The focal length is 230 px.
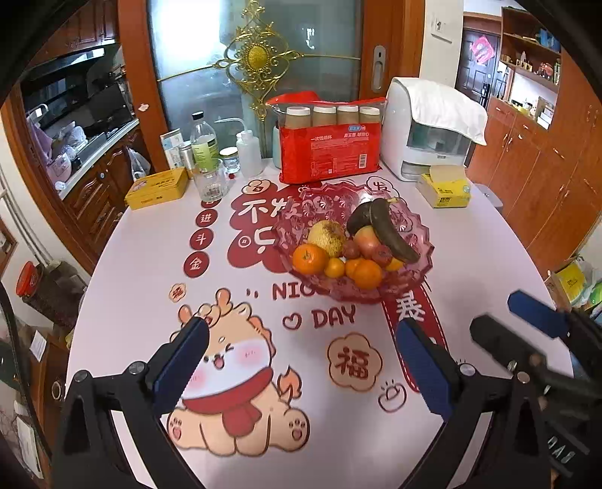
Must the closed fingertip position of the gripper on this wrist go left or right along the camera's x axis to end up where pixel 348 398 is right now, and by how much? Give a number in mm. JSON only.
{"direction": "right", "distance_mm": 67}

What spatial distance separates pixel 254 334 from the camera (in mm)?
329

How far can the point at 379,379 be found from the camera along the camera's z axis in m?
0.280

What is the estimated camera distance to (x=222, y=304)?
0.360 meters

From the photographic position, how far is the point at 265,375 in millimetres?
290

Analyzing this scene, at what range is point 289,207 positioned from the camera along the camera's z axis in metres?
0.416

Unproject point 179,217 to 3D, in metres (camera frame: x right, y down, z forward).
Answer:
(-0.293, -0.091, 0.505)

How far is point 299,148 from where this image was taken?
0.491 metres

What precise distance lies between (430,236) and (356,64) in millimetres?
534

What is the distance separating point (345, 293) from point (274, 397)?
172 mm

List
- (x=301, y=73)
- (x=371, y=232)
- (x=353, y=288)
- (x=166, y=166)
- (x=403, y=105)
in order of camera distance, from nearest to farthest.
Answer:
(x=353, y=288) → (x=371, y=232) → (x=403, y=105) → (x=301, y=73) → (x=166, y=166)

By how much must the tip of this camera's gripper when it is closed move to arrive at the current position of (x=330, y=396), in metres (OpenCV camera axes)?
(0.042, 0.156, 0.139)

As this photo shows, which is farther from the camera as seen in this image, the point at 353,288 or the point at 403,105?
the point at 403,105

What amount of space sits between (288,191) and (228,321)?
0.347m

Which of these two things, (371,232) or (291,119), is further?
(291,119)

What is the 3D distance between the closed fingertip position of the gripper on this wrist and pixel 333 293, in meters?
0.170

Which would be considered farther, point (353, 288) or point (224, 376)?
point (353, 288)

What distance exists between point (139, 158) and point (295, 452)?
2.022 m

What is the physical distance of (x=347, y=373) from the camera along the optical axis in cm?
28.9

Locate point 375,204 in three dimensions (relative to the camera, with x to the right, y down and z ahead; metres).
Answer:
(0.129, -0.085, 0.372)

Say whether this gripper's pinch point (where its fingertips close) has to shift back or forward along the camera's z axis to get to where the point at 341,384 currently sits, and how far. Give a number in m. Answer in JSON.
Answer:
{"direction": "forward", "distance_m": 0.148}

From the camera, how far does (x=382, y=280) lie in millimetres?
359

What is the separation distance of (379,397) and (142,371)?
0.997ft

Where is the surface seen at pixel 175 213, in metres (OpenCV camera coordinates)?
(-0.311, -0.105, 0.516)

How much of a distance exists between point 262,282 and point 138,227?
385mm

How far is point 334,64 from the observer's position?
1.614ft

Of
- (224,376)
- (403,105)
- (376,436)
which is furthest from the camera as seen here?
(403,105)
